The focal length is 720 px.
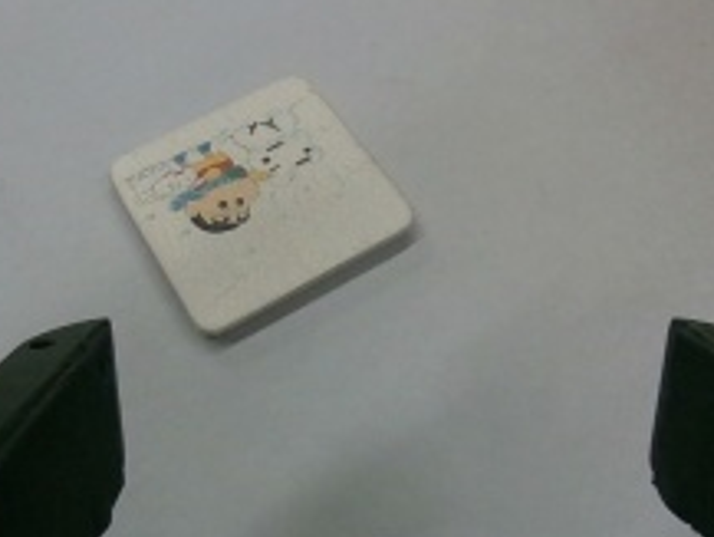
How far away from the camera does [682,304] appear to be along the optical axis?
0.549ft

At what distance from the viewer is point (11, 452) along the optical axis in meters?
0.067

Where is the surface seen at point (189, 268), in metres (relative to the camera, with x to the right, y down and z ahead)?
(-0.041, 0.000, 0.174)

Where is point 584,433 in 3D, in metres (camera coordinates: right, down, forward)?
(0.048, 0.035, 0.152)

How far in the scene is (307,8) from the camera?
0.220 m

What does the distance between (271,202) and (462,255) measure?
0.163ft

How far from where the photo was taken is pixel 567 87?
20.2 cm

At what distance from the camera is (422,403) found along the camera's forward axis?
156 mm

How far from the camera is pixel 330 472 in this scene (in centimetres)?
14.9

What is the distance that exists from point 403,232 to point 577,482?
71mm

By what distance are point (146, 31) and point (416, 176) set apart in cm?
9.7

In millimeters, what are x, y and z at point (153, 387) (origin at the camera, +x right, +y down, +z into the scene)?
(-46, 27, 160)

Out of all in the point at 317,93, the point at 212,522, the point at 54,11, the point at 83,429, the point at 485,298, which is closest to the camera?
the point at 83,429

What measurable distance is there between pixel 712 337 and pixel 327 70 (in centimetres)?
14.6

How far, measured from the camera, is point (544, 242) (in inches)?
6.96

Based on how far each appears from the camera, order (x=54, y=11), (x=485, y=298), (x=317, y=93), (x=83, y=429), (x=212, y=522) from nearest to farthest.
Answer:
(x=83, y=429)
(x=212, y=522)
(x=485, y=298)
(x=317, y=93)
(x=54, y=11)

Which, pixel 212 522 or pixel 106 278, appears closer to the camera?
pixel 212 522

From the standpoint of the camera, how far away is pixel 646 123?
195 millimetres

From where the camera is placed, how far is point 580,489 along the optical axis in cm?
14.6

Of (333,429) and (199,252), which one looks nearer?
(333,429)

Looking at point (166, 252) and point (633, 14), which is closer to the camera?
point (166, 252)
